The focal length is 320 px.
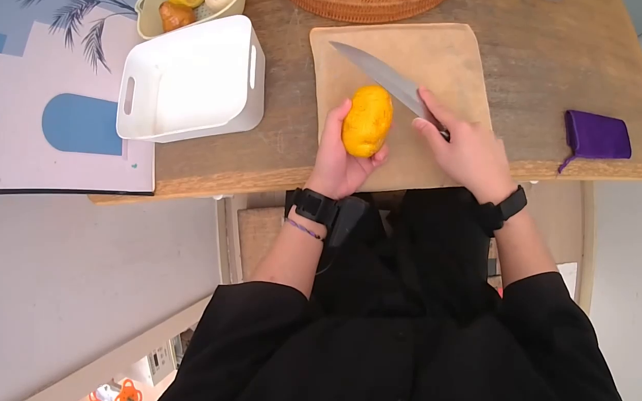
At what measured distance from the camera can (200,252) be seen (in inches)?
43.08

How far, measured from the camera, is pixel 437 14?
0.461 m

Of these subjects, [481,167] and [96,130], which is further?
[96,130]

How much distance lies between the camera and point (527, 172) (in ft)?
1.415

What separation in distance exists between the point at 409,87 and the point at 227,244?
44.97 inches

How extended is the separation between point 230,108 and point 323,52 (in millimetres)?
173

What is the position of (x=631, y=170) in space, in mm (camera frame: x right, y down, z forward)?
(624, -74, 405)

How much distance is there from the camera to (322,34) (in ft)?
1.528

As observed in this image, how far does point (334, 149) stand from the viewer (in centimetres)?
38.1

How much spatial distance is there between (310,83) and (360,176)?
7.05 inches

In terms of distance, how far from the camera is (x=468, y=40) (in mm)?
424

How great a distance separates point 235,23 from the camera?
403 millimetres

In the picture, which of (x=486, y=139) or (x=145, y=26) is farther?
(x=145, y=26)

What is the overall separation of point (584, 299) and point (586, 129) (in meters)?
1.250

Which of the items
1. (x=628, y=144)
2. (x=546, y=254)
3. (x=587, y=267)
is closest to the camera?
(x=546, y=254)

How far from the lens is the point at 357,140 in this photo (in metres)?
0.369

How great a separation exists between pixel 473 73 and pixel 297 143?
0.300 metres

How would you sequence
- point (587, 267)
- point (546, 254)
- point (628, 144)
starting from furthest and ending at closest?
1. point (587, 267)
2. point (628, 144)
3. point (546, 254)

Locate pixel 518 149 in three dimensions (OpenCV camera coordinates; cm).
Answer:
(32.0, -8.8, 43.9)

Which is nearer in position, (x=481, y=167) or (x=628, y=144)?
(x=481, y=167)

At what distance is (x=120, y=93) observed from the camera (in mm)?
433

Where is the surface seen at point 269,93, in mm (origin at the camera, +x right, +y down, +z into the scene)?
(-86, -176, 496)

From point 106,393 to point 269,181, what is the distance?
0.997m
